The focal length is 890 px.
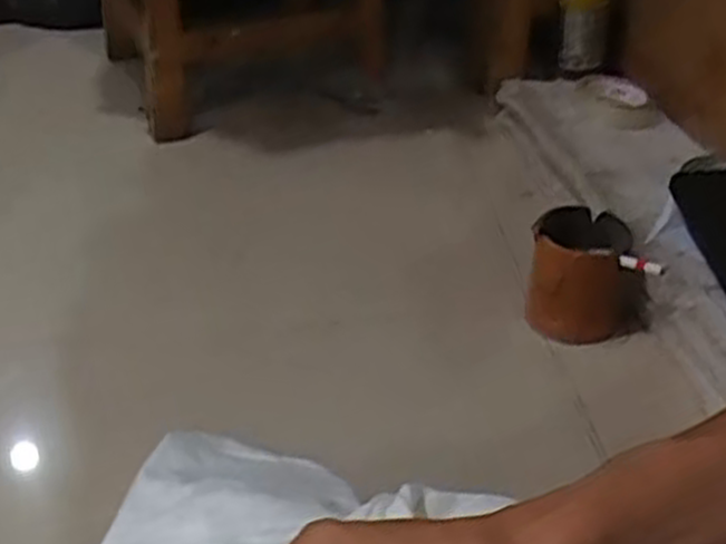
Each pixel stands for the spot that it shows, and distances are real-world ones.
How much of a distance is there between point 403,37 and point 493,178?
0.350 m

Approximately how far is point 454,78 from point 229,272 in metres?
0.499

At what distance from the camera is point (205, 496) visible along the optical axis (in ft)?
1.829

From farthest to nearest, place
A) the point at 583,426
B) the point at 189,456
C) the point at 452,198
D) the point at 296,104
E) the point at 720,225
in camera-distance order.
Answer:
the point at 296,104 > the point at 452,198 > the point at 720,225 > the point at 583,426 > the point at 189,456

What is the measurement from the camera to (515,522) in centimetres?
35.0

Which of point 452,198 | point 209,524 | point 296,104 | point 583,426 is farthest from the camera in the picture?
point 296,104

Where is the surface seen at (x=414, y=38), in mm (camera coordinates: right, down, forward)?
(75, -342, 1295)

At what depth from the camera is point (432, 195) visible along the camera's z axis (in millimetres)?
1027

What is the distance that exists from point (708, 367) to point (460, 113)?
0.560m

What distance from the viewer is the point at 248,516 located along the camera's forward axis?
531 mm

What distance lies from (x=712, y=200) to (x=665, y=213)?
0.047 metres

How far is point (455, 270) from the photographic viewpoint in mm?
917

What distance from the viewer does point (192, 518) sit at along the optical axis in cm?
54.5

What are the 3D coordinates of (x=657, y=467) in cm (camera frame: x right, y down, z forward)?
(12.1, 8.0, 36.9)

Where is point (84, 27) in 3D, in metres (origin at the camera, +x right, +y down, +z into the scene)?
(-0.454, -0.399, 1.436)

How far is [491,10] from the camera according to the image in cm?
123.5

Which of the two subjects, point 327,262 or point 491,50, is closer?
point 327,262

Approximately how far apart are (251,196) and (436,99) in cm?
31.8

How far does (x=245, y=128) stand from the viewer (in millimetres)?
1136

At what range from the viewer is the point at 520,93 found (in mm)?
1070

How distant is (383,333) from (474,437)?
147 mm

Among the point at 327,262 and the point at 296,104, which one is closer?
the point at 327,262

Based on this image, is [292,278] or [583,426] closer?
[583,426]
